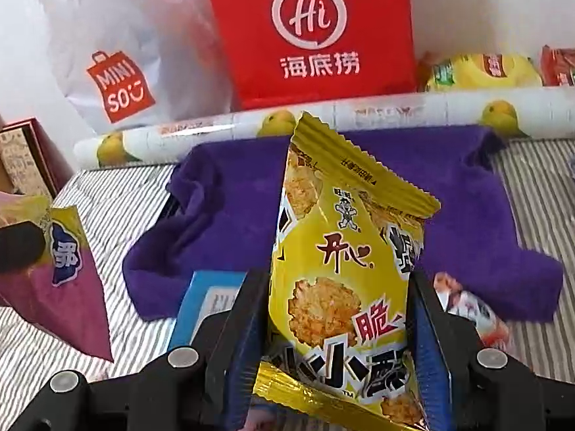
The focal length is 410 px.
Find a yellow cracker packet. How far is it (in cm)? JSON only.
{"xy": [349, 239], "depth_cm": 9.5}
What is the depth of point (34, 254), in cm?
14.5
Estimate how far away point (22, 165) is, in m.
0.74
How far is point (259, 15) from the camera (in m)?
0.44
